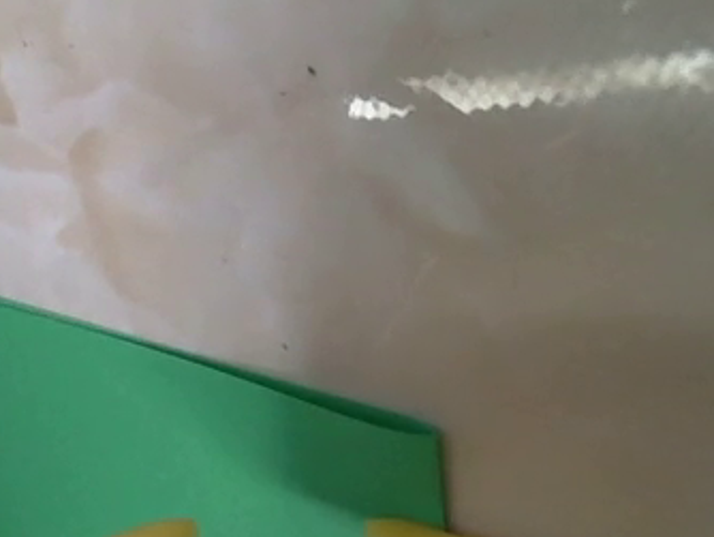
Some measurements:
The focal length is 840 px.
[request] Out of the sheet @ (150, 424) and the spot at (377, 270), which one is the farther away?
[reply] the sheet @ (150, 424)
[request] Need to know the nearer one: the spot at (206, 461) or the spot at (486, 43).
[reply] the spot at (486, 43)
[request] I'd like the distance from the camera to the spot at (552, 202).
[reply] 70 millimetres
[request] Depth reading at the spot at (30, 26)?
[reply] 102 millimetres
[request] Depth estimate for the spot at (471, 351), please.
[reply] 79 millimetres
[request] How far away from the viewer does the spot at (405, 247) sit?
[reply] 80 millimetres
